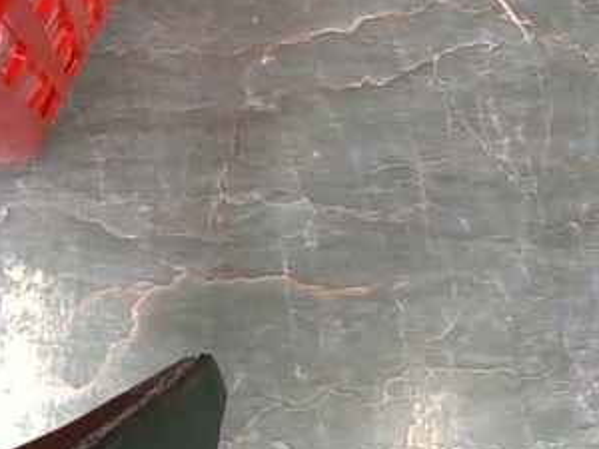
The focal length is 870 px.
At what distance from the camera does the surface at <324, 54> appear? 12.6 in
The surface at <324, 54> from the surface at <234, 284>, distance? 3.5 in
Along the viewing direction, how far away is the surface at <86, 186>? 12.0 in
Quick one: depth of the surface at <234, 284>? 12.2 in
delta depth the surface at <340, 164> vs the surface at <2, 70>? 5.0 in
